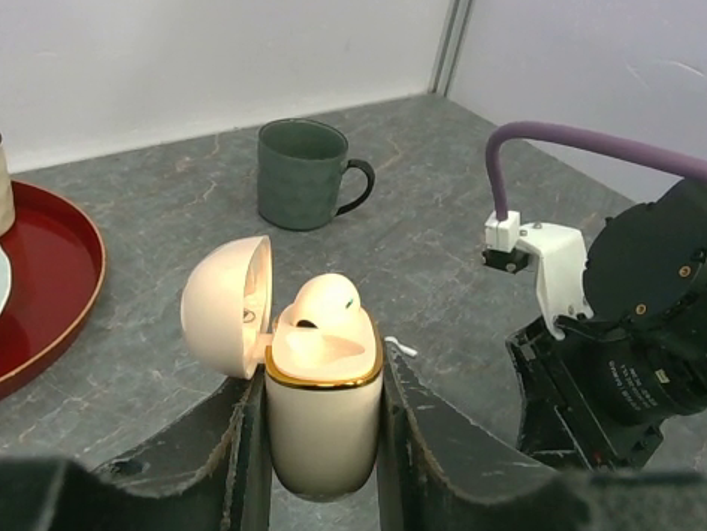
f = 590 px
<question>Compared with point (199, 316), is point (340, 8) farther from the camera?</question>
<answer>Yes</answer>
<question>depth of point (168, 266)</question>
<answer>About 53.7 centimeters</answer>
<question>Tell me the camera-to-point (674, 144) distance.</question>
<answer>About 77.7 centimeters</answer>
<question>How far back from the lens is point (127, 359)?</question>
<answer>About 44.4 centimeters</answer>
